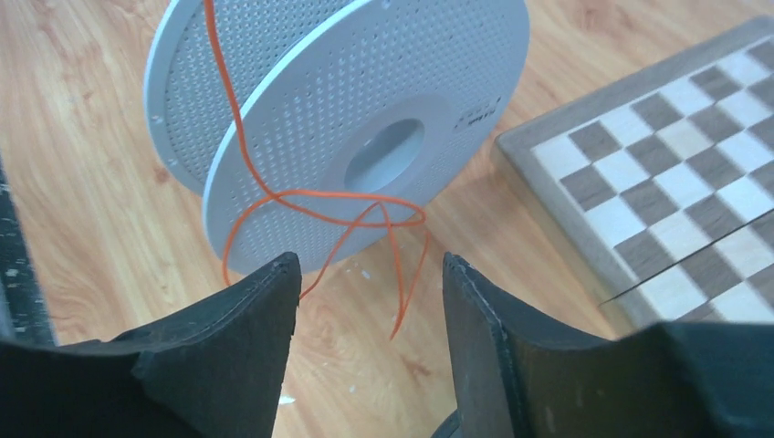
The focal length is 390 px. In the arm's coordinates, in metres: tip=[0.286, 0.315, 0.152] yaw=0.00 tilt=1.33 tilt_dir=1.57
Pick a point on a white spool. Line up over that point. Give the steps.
White spool: pixel (404, 68)
Where the gripper would land: (380, 330)
Error right in the picture ~ 0.016 m
Error up in the picture ~ 0.075 m
Picture right, in the arm's axes = (cos(yaw), sin(yaw)) = (cos(0.00), sin(0.00)) = (1.000, 0.000)
Picture up, in the arm's axes = (-sin(yaw), cos(yaw)) = (0.000, 1.000)
Move = error right * picture right + error up * picture up = 0.016 * (1.000, 0.000) + 0.075 * (0.000, 1.000) = (0.016, 0.075) m
Target = tip + move = (0.286, 0.315) + (0.016, 0.075) = (0.302, 0.390) m
Length of the move = sqrt(0.016**2 + 0.075**2) = 0.077 m
Lined up already (within 0.02 m)? 0.077 >= 0.02, so no
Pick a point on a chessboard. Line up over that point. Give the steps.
Chessboard: pixel (638, 169)
Where the gripper would land: (380, 330)
Error right in the picture ~ 0.194 m
Error up in the picture ~ 0.110 m
Picture right, in the arm's axes = (cos(yaw), sin(yaw)) = (cos(0.00), sin(0.00)) = (1.000, 0.000)
Picture up, in the arm's axes = (-sin(yaw), cos(yaw)) = (0.000, 1.000)
Move = error right * picture right + error up * picture up = 0.194 * (1.000, 0.000) + 0.110 * (0.000, 1.000) = (0.194, 0.110) m
Target = tip + move = (0.286, 0.315) + (0.194, 0.110) = (0.480, 0.425) m
Length of the move = sqrt(0.194**2 + 0.110**2) = 0.223 m
Lined up already (within 0.02 m)? 0.223 >= 0.02, so no
